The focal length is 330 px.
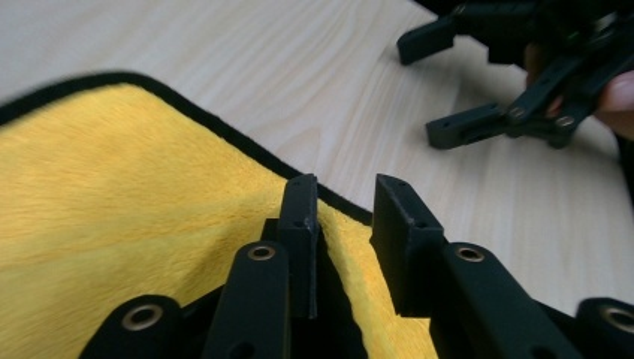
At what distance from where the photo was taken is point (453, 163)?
0.210m

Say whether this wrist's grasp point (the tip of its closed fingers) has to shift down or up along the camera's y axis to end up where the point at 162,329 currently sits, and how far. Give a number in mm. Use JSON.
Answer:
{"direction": "down", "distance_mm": 17}

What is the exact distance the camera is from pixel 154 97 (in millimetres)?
156

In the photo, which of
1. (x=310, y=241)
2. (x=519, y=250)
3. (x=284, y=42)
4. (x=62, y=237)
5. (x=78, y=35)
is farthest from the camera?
(x=284, y=42)

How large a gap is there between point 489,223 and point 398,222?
136 millimetres

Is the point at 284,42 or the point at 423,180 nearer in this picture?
the point at 423,180

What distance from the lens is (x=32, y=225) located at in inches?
4.43

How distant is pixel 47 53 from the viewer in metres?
0.154

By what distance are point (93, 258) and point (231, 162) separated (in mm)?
65

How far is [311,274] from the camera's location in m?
0.080

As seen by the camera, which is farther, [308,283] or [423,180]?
[423,180]

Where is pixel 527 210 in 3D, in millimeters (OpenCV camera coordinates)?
(135, 19, 207)

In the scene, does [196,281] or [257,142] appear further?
[257,142]

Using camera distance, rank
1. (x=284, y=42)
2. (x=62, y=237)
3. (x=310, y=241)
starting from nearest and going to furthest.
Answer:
(x=310, y=241) < (x=62, y=237) < (x=284, y=42)

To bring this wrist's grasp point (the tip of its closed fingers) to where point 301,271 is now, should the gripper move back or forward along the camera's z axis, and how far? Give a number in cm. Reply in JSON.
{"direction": "back", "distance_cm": 3.5}

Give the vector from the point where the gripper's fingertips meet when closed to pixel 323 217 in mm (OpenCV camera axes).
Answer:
(-6, 11, 42)

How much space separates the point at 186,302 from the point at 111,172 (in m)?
0.061

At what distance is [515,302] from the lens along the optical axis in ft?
0.177

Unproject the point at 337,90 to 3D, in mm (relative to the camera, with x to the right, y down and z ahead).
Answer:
(13, -58, 211)

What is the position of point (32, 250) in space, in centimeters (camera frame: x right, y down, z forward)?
(-9.6, 2.4, 10.9)

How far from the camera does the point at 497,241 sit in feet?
0.607

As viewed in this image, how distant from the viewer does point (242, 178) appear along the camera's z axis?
15.0 centimetres

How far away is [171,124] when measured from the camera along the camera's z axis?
0.152 m

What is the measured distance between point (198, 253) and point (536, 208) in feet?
0.680

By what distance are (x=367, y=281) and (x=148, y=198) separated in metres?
0.096

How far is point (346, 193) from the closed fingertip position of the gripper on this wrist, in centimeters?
5.7

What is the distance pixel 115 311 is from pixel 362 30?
25.8 cm
